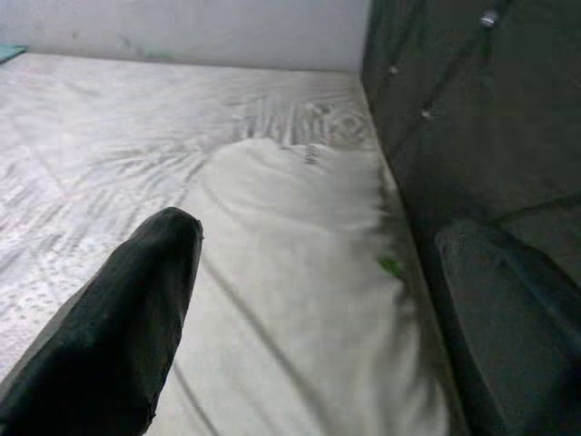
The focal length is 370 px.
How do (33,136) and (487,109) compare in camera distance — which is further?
(33,136)

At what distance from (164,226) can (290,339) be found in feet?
0.920

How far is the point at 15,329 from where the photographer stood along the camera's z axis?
19.58 inches

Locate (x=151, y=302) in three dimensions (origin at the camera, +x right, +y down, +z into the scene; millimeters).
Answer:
(-26, 16, 67)

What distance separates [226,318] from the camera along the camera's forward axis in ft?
1.134

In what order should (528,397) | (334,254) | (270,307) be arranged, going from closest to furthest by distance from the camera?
(528,397) < (270,307) < (334,254)

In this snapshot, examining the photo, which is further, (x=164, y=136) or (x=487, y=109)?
(x=164, y=136)

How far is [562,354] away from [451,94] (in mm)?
567

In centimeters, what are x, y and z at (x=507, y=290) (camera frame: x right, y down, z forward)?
(4.3, 1.5, 7.4)

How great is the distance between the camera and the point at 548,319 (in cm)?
6.4

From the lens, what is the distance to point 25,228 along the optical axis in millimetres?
642

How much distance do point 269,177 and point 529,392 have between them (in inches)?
18.77

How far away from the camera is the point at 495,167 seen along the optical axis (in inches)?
17.04

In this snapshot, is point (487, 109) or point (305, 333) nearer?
point (305, 333)

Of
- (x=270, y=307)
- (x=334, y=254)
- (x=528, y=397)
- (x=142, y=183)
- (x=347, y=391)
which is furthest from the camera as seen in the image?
(x=142, y=183)

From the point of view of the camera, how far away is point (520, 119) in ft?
1.284

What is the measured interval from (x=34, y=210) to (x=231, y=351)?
1.854ft

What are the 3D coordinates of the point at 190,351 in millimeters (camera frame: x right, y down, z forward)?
(-89, 118, 322)

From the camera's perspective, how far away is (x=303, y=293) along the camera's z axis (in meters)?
0.377

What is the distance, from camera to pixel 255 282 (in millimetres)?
378

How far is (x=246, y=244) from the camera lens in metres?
0.416

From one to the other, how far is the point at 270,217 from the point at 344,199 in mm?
120

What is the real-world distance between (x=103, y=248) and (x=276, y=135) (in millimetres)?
499
